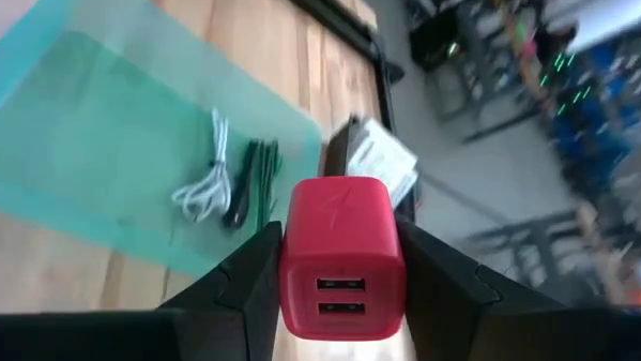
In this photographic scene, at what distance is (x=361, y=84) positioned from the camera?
64.3 cm

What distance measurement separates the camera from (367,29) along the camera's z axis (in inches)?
27.56

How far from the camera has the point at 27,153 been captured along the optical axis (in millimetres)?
239

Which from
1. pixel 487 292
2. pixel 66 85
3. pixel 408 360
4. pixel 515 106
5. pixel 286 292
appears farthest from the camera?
pixel 515 106

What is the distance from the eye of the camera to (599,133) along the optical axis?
347.4 centimetres

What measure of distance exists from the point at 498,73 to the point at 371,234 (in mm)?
3757

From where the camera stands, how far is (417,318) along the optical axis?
0.293ft

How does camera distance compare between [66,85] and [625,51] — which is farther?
[625,51]

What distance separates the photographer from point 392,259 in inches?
3.30

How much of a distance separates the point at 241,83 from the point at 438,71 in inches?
143.74

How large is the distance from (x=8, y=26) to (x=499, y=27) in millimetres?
4068

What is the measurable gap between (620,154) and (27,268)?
4.38m

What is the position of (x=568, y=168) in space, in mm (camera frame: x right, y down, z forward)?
(2545, -121, 3619)

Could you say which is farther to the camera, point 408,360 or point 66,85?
point 408,360

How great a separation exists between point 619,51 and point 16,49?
4.59m

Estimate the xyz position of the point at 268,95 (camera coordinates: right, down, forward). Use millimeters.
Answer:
(-53, -86, 352)

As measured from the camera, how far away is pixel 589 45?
11.594 ft

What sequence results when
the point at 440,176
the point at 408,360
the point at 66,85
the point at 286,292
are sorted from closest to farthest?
the point at 286,292 → the point at 66,85 → the point at 408,360 → the point at 440,176

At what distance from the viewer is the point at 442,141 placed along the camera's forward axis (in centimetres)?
322.6

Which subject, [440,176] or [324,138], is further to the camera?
[440,176]

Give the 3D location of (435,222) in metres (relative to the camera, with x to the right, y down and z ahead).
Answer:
(0.848, 0.309, 2.614)

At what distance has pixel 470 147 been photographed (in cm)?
355.1

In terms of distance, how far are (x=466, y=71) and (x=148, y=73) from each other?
3.71 meters
